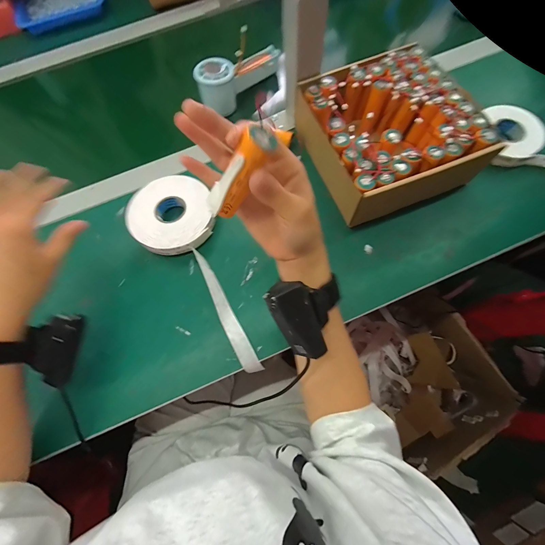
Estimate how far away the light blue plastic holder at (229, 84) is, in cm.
43.1
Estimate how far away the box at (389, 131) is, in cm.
36.1
